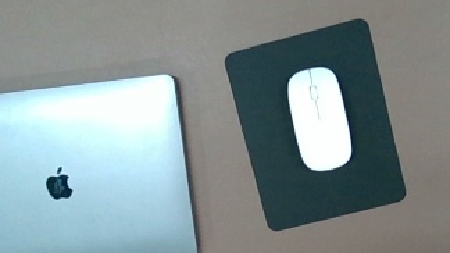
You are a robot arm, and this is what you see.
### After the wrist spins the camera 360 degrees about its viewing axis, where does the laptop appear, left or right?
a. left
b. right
a

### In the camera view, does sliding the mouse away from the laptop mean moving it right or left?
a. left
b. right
b

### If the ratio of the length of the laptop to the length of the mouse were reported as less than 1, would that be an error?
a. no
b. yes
b

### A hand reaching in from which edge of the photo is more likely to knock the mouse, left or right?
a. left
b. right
b

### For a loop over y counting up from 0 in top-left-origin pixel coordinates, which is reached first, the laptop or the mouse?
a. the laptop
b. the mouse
b

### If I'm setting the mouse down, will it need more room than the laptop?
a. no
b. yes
a

